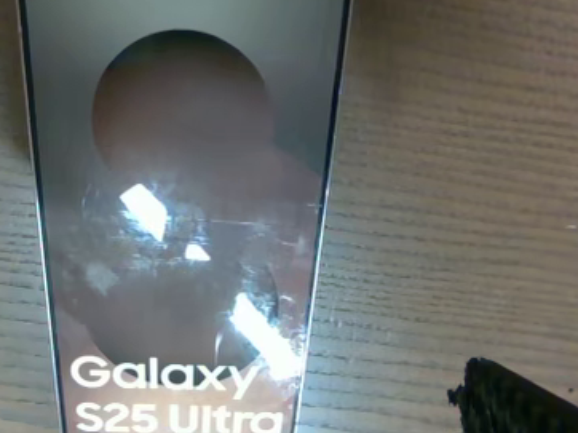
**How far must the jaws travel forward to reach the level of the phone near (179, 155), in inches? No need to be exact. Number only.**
2

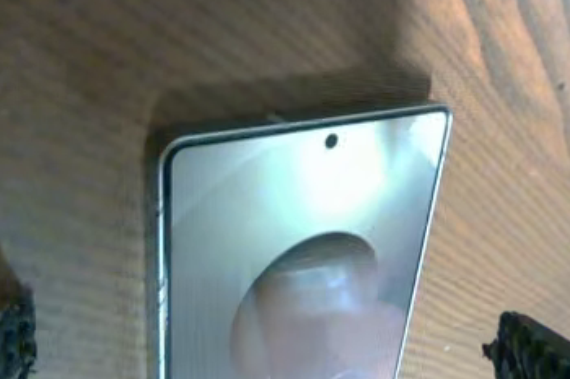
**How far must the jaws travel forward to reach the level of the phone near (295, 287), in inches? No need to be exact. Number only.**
1

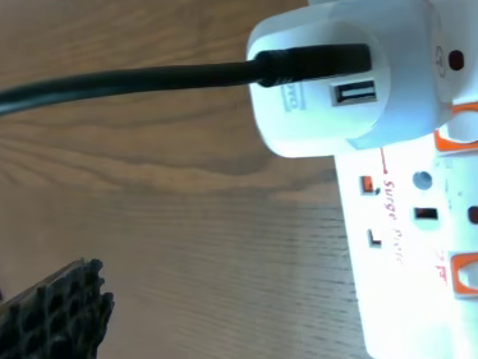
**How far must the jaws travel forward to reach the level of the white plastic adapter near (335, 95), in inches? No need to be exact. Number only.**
2

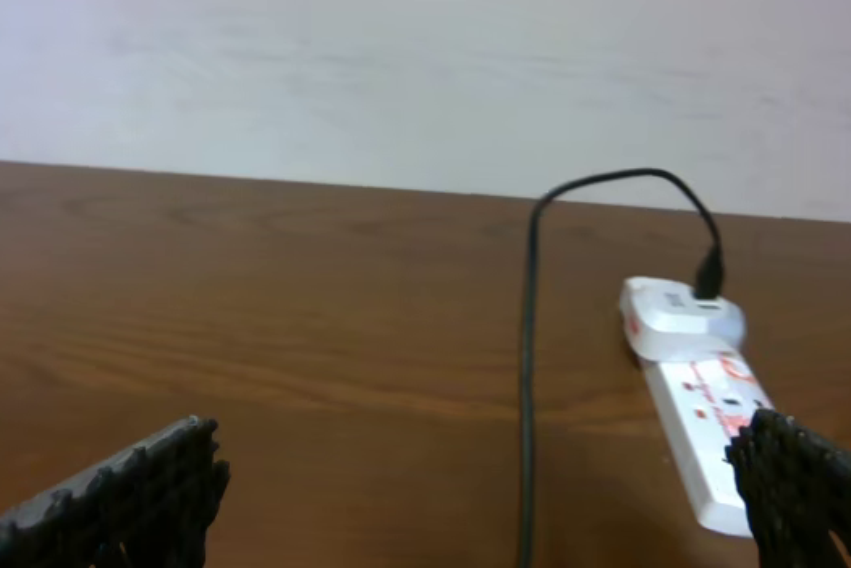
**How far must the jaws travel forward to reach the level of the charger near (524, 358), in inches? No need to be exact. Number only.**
10

